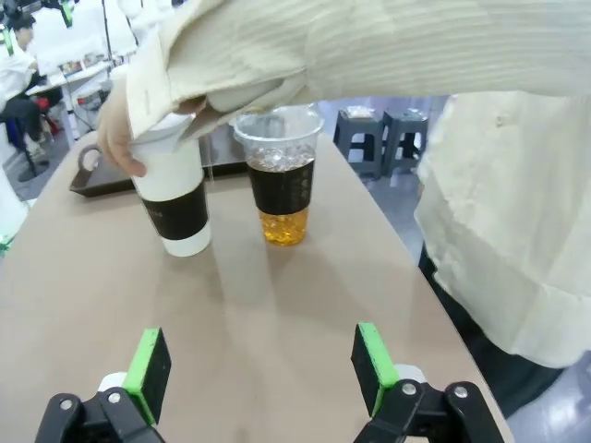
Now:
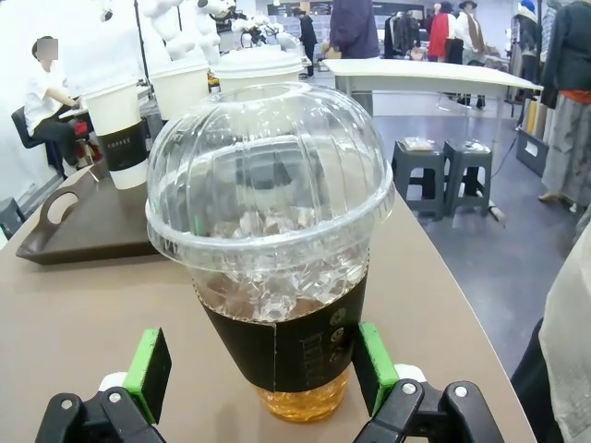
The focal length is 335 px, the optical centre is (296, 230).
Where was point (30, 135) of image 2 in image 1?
[1, 112]
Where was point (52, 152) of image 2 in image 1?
[13, 130]
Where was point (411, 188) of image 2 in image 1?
[353, 152]
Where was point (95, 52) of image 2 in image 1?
[62, 30]
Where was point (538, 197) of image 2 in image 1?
hidden
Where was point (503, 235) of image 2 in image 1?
hidden
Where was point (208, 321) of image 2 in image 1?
[225, 208]
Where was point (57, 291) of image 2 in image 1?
[111, 208]
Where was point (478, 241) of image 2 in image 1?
[414, 197]
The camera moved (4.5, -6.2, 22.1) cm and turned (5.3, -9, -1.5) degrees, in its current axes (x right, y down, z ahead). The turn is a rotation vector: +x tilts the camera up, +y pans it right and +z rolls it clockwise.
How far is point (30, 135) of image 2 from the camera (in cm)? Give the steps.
Same point in image 1: (1, 112)
Lens distortion: too large to triangulate
Depth ≈ 202.0 cm
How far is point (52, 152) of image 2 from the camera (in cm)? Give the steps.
Same point in image 1: (13, 130)
Lens distortion: too large to triangulate
Depth ≈ 286.6 cm
